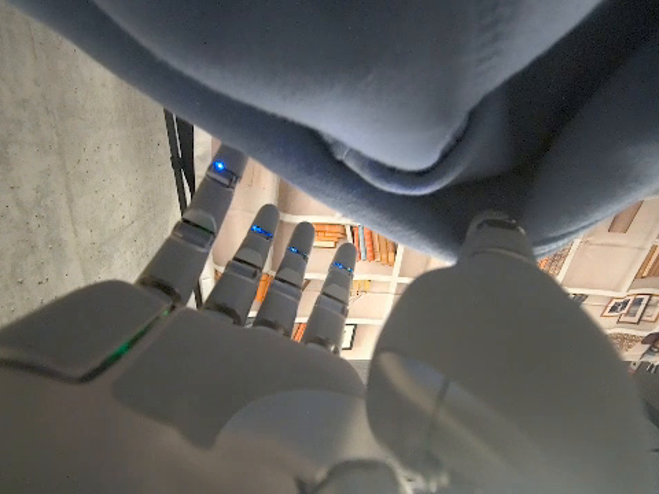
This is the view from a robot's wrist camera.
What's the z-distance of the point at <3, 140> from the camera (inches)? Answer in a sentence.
Its depth is about 16.8 inches.

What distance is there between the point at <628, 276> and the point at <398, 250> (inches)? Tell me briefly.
roughly 27.8 inches

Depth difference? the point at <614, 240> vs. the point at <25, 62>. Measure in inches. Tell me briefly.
Around 17.5 inches deeper.

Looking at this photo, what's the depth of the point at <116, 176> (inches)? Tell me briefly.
29.0 inches.

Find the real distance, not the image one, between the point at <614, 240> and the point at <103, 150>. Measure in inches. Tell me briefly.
Somewhere around 53.4 inches.

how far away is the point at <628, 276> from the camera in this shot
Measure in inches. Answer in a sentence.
It's 37.6 inches away.

